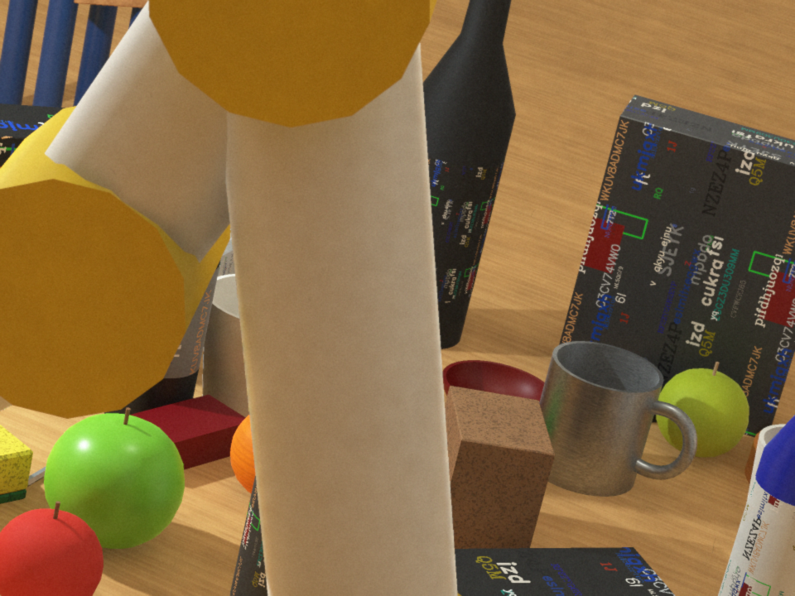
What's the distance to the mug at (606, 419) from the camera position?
5.0 ft
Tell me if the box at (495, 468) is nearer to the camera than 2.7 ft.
No
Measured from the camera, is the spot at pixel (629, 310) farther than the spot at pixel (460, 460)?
Yes
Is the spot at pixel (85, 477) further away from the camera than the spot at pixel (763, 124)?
No
